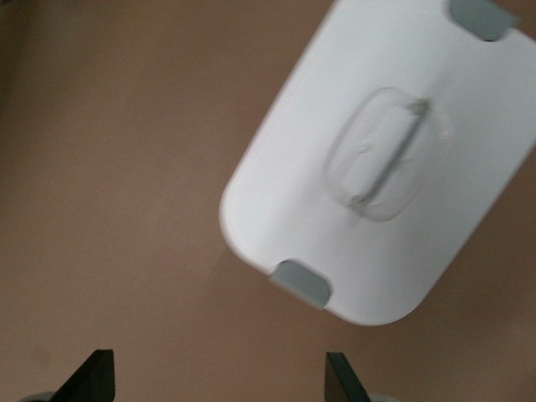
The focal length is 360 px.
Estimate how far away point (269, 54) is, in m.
0.475
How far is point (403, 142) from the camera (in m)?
0.348
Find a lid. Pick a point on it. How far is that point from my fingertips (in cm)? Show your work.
Where the fingertips would meet: at (221, 360), depth ≈ 16.4 cm
Lid: at (424, 221), depth ≈ 35.8 cm
Forward = object depth - fingertip depth = 35.8 - 16.4 = 19.4 cm
Right of the fingertips ≈ 19.3 cm
Down from the fingertips ≈ -6.6 cm
Straight-line distance = sqrt(forward^2 + right^2 + down^2) = sqrt(19.4^2 + 19.3^2 + (-6.6)^2) = 28.1 cm
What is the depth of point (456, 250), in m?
0.367
